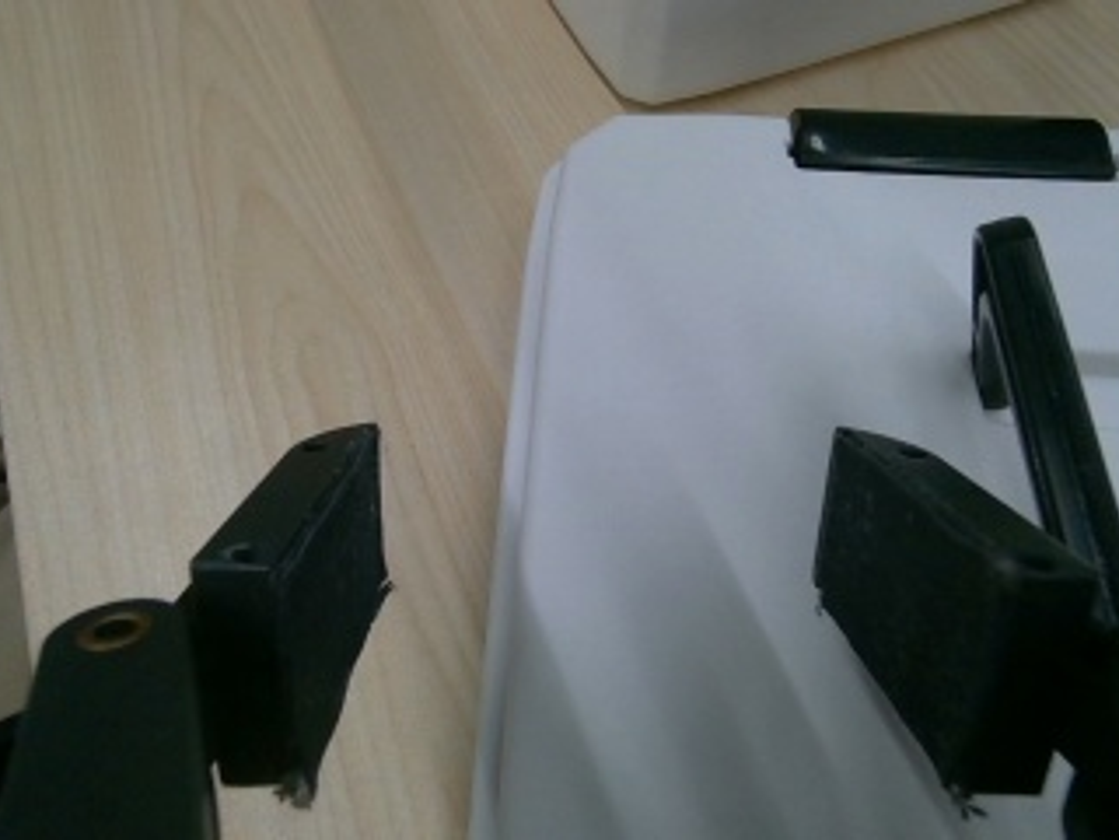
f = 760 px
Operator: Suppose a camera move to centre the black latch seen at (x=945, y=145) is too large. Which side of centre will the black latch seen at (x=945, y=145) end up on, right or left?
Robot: left
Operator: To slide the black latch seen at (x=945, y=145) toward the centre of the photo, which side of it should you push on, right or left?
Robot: right
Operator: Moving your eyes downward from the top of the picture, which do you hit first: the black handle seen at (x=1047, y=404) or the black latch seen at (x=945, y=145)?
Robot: the black latch
